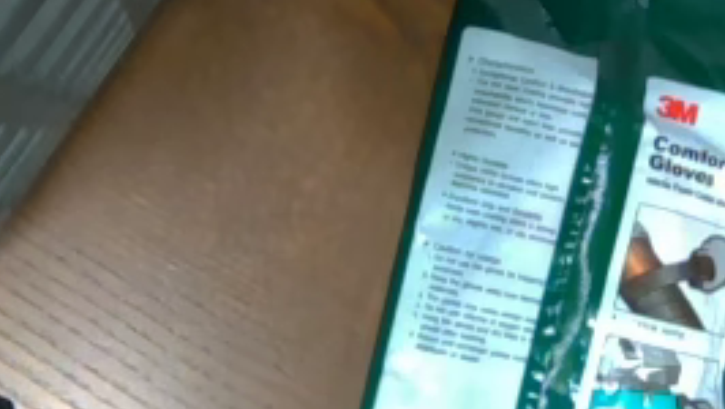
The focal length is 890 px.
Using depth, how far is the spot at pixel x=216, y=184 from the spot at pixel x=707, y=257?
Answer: 18 cm
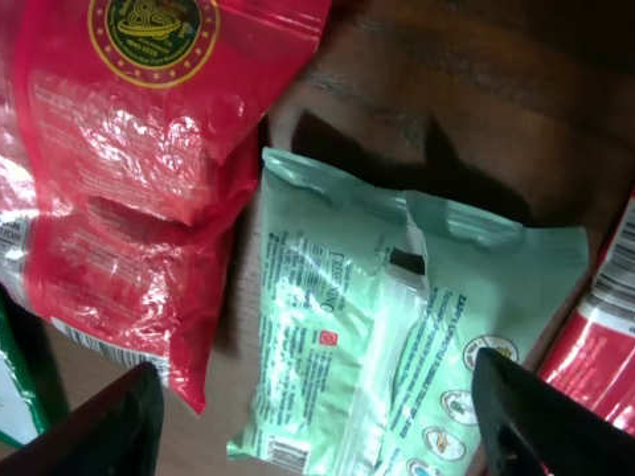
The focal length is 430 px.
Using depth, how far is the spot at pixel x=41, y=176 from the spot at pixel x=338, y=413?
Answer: 11 cm
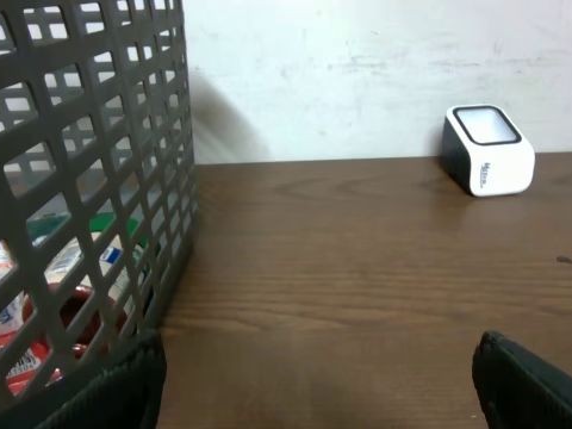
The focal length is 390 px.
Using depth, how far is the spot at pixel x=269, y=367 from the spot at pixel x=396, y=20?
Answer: 47 cm
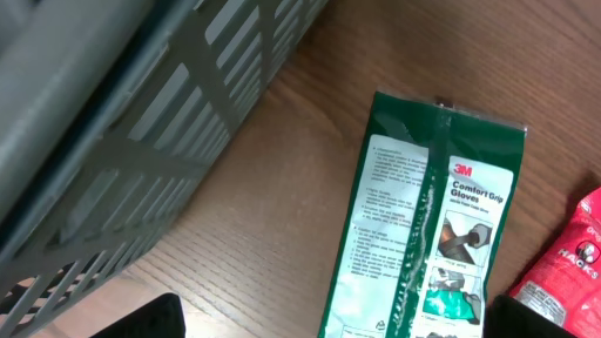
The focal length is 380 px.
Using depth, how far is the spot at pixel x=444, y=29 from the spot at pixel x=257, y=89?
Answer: 19 cm
